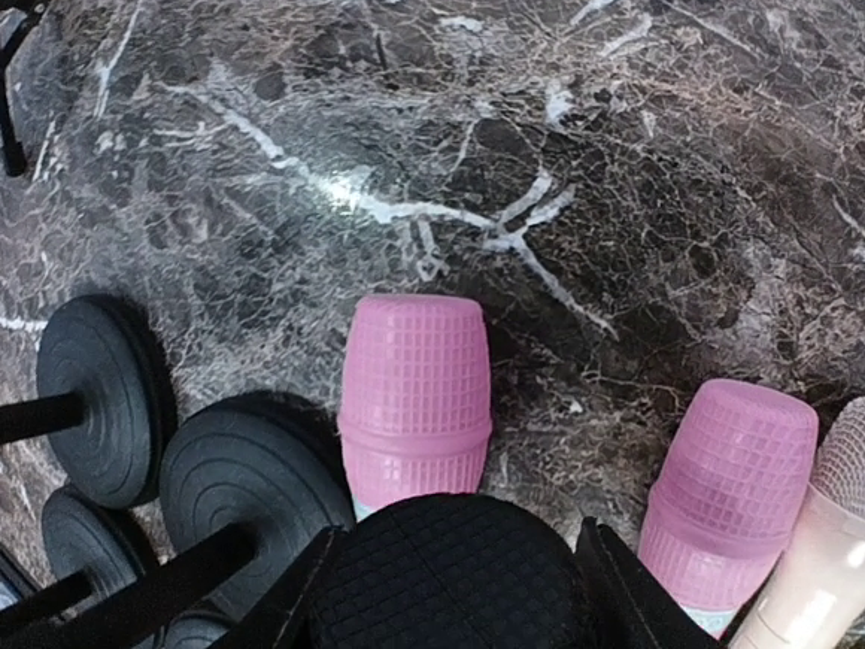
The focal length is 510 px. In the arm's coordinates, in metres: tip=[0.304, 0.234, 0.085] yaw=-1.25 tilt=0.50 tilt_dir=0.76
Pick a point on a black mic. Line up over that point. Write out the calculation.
Black mic: pixel (449, 567)
Where the gripper would land: (465, 551)
Error right in the picture ≈ 0.003 m
Error up in the picture ≈ 0.008 m, after correcting for the viewing angle (in raw pixels, the point is below the landing spot)
Picture right, in the arm's axes = (cos(yaw), sin(yaw)) = (cos(-1.25), sin(-1.25)) = (0.315, -0.949)
Picture up, in the arm's axes = (-sin(yaw), cos(yaw)) = (0.949, 0.315)
Move = error right × picture right + error up × picture up = 0.003 × (0.315, -0.949) + 0.008 × (0.949, 0.315) = (0.009, 0.000) m
New position = tip + move = (0.304, 0.234) + (0.009, 0.000) = (0.313, 0.234) m
Distance to move = √(0.009² + 0.000²) = 0.009 m
Lined up before moving (within 0.02 m)? 0.009 < 0.02, so yes
